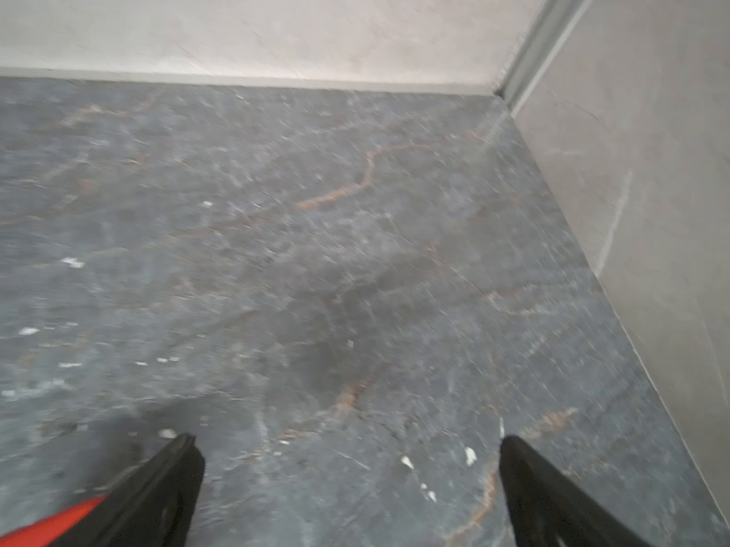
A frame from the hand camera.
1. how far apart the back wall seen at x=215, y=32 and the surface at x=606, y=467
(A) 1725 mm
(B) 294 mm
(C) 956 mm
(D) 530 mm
(D)
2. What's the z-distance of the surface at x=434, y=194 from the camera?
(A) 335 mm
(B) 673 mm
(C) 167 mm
(A)
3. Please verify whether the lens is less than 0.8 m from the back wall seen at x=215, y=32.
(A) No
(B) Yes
(B)
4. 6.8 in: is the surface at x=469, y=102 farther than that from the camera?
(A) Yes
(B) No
(A)
